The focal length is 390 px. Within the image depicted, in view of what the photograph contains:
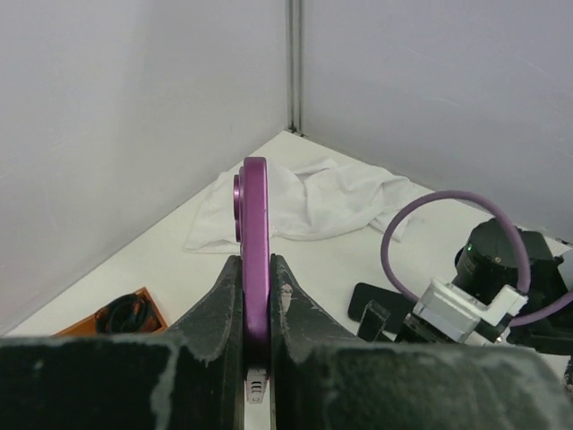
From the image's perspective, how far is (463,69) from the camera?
71.7 cm

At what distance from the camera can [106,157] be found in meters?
0.636

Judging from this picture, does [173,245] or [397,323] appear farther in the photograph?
[173,245]

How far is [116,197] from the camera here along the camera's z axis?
0.687 metres

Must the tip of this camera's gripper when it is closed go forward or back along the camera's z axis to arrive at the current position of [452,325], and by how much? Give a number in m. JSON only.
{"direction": "forward", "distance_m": 0.149}

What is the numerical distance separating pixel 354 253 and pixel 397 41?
1.375ft

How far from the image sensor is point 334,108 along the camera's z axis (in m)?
0.947

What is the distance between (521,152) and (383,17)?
36.2 centimetres

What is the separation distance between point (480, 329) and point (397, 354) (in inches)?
11.66

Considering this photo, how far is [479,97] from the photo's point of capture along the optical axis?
727 mm

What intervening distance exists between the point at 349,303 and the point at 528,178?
43.1cm

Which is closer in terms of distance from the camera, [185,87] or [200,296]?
[200,296]

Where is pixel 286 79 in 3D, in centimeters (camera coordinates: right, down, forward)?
(-0.3, -33.0, 94.2)

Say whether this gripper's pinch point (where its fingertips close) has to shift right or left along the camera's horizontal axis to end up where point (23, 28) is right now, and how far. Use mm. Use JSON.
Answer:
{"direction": "left", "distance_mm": 322}

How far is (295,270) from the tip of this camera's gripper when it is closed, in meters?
0.544

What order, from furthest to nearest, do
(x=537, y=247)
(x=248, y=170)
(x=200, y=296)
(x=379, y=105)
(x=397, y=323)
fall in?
(x=379, y=105) > (x=200, y=296) > (x=397, y=323) > (x=537, y=247) > (x=248, y=170)

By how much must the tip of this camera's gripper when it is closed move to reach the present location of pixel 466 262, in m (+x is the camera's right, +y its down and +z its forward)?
(0.175, 0.024, 0.214)

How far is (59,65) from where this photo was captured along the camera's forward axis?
519mm

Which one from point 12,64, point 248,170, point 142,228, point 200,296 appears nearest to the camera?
point 248,170

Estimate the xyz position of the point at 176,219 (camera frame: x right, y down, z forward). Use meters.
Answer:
(-0.226, 0.010, 0.783)

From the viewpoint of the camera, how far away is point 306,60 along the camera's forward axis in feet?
3.006

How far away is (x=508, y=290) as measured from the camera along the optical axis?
11.76 inches

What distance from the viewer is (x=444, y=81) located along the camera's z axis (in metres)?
0.750

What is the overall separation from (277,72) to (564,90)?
21.80 inches

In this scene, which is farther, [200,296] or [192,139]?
[192,139]

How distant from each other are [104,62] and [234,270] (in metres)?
0.573

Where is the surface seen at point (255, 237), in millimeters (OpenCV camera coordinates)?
(-9, 7, 115)
